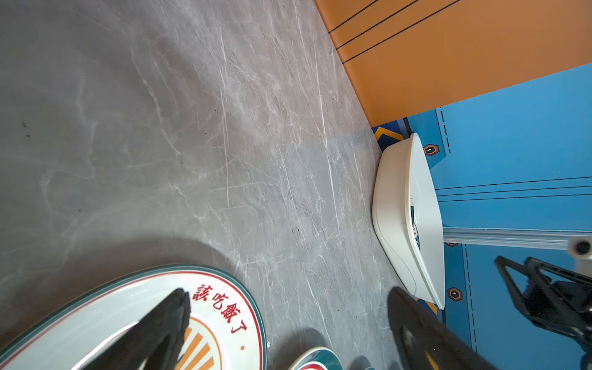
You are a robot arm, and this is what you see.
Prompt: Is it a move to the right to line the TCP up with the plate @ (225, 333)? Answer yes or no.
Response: no

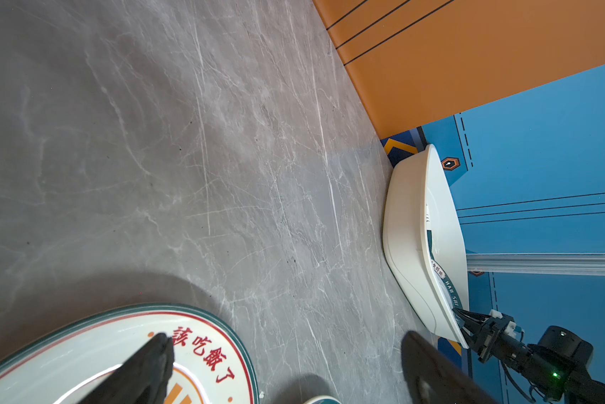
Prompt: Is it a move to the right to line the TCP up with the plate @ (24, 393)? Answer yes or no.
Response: no

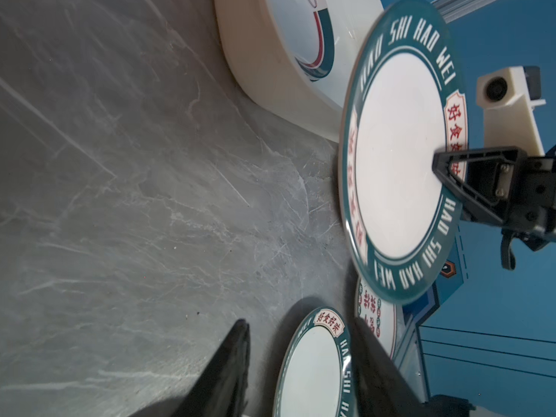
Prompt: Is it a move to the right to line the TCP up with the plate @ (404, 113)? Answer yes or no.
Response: yes

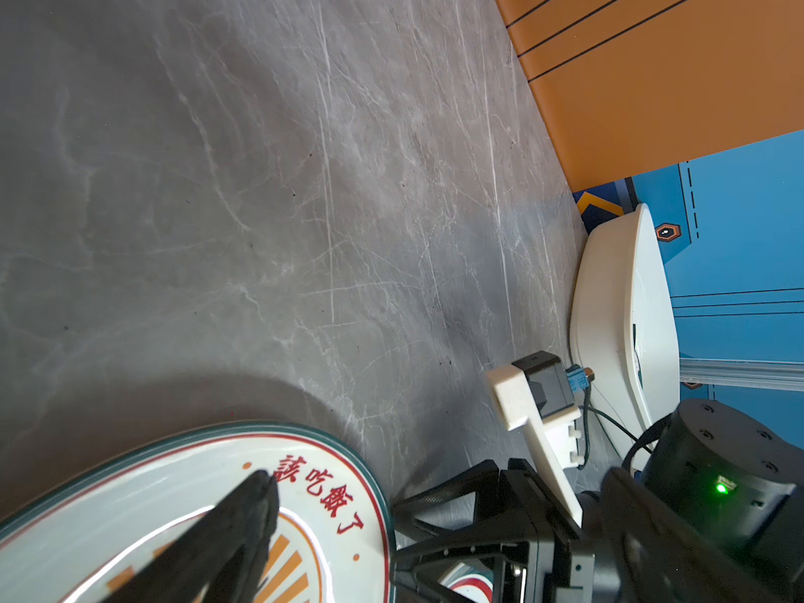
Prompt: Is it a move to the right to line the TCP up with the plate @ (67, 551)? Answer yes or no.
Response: no

